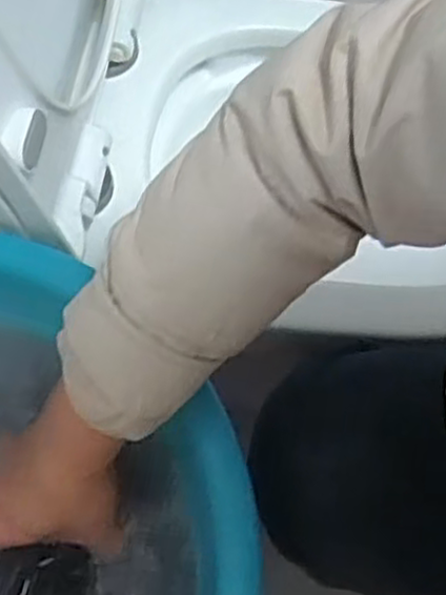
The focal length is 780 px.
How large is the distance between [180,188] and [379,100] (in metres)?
0.109

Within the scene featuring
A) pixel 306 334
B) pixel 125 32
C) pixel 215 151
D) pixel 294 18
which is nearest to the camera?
pixel 215 151

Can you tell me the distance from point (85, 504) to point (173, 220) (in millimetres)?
183

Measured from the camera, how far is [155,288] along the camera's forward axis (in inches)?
14.67

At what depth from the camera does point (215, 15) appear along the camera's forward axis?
72.3cm

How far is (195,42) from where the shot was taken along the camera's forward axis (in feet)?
2.394

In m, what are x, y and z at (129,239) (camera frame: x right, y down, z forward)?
(-0.045, -0.029, 0.383)

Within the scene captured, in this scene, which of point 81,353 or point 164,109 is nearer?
point 81,353

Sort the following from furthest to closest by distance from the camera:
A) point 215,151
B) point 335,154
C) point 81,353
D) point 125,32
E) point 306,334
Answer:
point 125,32, point 306,334, point 81,353, point 215,151, point 335,154

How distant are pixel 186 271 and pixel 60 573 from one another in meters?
0.219

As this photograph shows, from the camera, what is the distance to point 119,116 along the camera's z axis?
0.756 meters

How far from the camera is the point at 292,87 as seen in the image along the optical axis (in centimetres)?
31.6

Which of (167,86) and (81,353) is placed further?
(167,86)

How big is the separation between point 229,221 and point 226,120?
4.6 centimetres

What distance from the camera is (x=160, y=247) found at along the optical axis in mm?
372

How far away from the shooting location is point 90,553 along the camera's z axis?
48.4cm

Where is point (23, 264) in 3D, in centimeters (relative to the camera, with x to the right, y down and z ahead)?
(-12.5, -2.2, 49.8)

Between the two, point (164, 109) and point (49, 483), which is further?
point (164, 109)

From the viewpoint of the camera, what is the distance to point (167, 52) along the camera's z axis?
0.735 metres

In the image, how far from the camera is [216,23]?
2.381 feet

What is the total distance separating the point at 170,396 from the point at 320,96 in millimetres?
173

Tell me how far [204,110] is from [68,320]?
41.4 centimetres

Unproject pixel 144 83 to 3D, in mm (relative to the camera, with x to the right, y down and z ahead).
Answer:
(-76, -208, 745)
